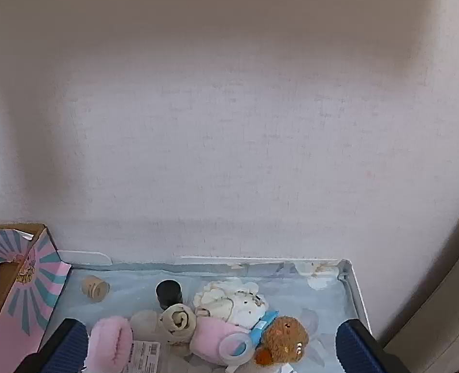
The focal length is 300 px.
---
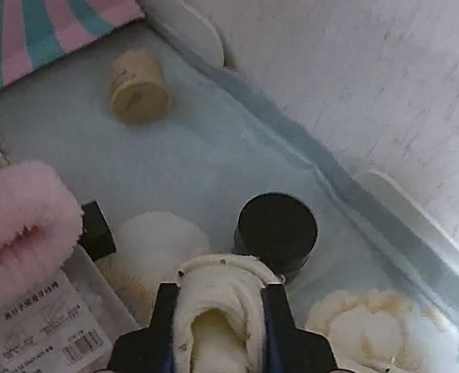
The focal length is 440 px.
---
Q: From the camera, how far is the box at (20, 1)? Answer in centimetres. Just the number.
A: 22.4
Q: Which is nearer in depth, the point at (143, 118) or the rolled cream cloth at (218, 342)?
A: rolled cream cloth at (218, 342)
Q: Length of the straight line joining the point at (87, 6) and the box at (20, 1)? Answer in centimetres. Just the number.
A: 4.9
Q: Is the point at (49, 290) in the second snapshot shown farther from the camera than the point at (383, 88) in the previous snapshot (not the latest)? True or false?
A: false
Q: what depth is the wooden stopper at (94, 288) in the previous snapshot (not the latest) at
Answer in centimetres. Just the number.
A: 38.3
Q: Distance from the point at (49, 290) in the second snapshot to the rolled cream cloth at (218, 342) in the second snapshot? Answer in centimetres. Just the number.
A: 9.5
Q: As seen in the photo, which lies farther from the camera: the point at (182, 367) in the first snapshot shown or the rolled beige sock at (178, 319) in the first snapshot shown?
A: rolled beige sock at (178, 319) in the first snapshot shown
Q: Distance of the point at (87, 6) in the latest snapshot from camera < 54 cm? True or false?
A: true
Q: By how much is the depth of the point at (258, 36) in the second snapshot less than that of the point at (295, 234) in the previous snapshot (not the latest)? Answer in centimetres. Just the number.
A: 19.6
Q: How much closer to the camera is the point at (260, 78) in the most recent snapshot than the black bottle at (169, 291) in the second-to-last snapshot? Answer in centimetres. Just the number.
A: 13.4
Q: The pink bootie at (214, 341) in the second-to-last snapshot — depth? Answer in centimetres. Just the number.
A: 33.6
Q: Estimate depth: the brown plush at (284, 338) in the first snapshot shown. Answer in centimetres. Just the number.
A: 33.2
